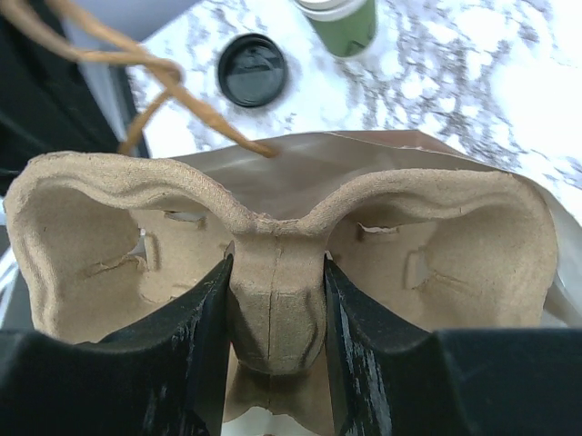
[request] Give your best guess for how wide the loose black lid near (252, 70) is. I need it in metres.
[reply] That'd be about 0.096 m.
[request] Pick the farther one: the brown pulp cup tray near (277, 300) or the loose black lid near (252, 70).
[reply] I'd go with the loose black lid.
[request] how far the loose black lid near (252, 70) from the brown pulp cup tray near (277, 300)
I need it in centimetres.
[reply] My estimate is 41.9 cm.
